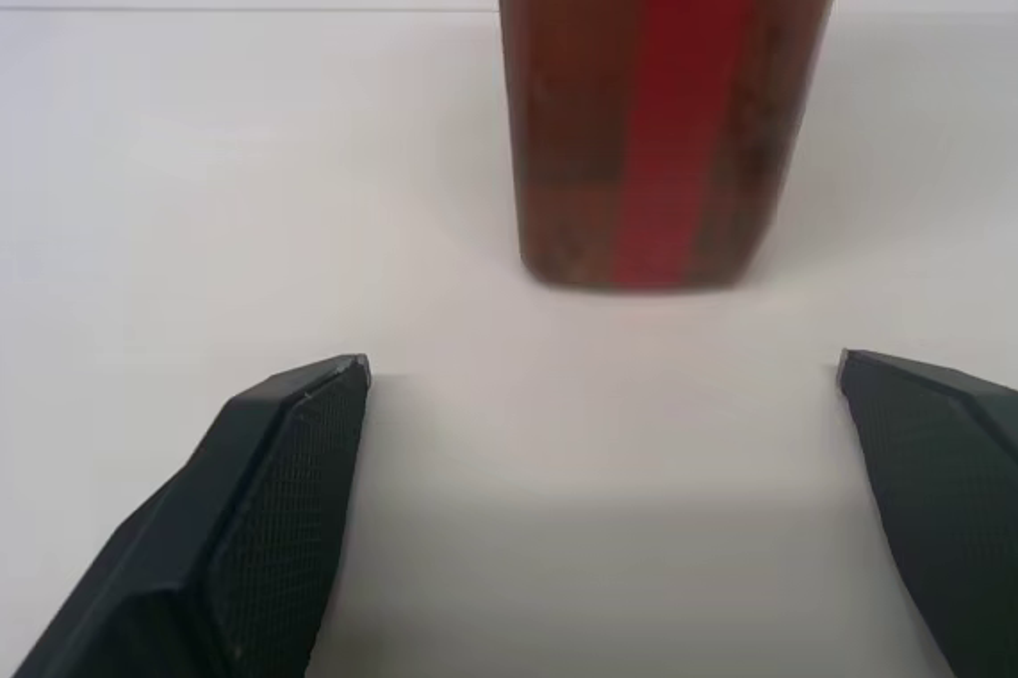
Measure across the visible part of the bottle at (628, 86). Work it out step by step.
Actual size ≈ 4.0 cm
Edge pixels: (507, 86), (808, 86)
Size in pixels = 808 − 507 = 301 px
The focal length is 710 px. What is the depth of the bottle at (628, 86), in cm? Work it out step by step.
Distance from the camera = focal length × actual size ÷ size in pixels = 710 × 4.0 ÷ 301 = 9.4 cm
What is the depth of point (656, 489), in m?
0.10
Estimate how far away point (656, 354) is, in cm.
11.3
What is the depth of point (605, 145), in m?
0.10
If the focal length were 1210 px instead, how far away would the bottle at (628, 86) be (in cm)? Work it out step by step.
Distance from the camera = focal length × actual size ÷ size in pixels = 1210 × 4.0 ÷ 301 = 16.1 cm
